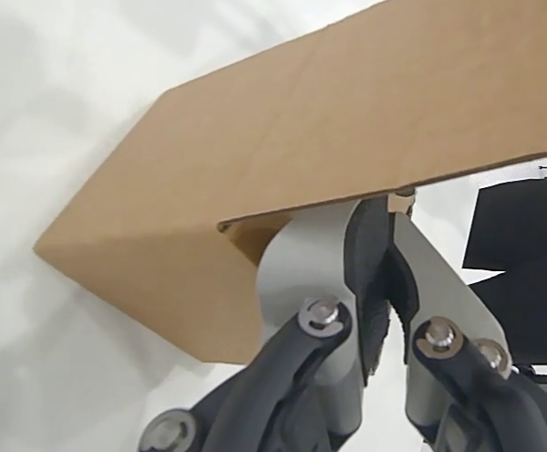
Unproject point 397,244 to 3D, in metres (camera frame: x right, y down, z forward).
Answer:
(0.034, 0.005, 0.116)

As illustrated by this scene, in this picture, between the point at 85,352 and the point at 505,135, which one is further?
the point at 85,352

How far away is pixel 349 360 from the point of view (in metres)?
0.087

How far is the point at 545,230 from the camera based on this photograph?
71.4cm

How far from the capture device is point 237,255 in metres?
0.109

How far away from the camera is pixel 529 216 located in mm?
744

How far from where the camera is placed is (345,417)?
9.3 cm

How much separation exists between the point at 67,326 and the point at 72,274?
17 millimetres

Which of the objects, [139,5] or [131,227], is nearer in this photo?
[131,227]

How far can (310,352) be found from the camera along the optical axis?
8.3cm

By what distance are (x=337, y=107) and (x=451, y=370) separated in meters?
0.063

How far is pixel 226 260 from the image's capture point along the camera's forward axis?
0.112 m

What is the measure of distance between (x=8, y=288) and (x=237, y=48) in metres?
0.145

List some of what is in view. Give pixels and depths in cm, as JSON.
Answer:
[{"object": "carton", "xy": [445, 99], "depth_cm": 8.1}]

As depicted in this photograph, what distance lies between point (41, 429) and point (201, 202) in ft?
0.297

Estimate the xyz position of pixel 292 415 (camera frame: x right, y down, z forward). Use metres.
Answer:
(0.003, 0.033, 0.077)

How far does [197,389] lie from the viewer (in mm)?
187

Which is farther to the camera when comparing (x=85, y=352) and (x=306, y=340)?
(x=85, y=352)
